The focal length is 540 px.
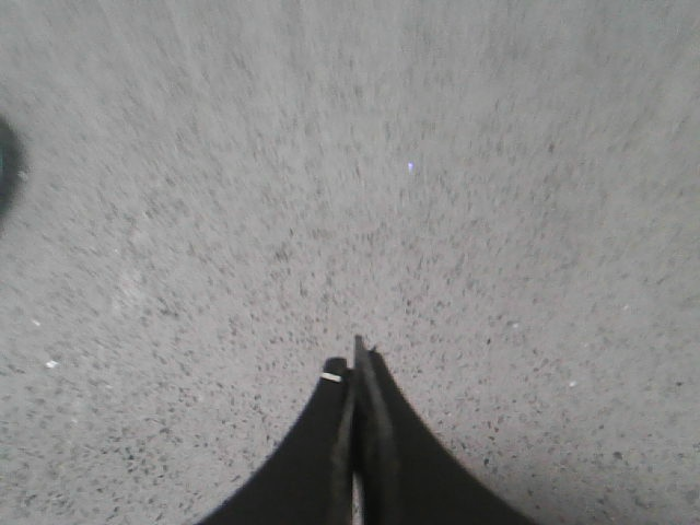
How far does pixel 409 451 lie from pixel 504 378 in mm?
176

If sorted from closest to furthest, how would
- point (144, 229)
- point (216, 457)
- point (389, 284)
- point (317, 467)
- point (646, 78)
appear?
point (317, 467)
point (216, 457)
point (389, 284)
point (144, 229)
point (646, 78)

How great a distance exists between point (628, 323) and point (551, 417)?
0.061 metres

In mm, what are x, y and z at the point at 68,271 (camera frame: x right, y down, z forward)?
(-147, 12, 287)

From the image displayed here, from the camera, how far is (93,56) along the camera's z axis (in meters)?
0.396

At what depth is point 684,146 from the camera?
313 millimetres

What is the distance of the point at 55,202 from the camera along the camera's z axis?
31.6cm

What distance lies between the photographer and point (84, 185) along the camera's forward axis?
32.3cm

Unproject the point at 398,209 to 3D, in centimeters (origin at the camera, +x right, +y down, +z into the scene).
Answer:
(2.9, -2.2, 29.8)

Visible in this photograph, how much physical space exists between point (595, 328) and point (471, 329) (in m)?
0.056

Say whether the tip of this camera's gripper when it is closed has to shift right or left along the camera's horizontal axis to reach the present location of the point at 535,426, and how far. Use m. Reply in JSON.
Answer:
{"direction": "right", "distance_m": 0.076}

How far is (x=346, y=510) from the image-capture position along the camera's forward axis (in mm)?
67

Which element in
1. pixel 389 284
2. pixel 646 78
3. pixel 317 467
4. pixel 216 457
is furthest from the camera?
pixel 646 78

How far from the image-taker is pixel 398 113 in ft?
1.128

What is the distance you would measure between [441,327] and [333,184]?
0.108 m

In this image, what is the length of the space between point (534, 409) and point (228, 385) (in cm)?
13.4

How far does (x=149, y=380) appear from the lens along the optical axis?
0.249m

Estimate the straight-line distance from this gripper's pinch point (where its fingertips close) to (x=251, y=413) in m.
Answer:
0.134

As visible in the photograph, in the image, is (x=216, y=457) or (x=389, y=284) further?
(x=389, y=284)

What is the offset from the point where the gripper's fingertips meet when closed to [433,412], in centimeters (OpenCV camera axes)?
(3.4, 3.8, 11.6)

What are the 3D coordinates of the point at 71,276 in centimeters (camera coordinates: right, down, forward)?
(-14.4, 1.4, 28.5)

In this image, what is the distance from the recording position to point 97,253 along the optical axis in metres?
0.293

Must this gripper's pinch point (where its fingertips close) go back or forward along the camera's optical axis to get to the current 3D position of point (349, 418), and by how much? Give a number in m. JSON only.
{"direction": "back", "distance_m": 0.029}

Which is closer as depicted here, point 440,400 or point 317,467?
point 317,467

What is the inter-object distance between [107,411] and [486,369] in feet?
0.557

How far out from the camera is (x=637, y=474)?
0.702 feet

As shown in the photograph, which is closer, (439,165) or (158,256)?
(158,256)
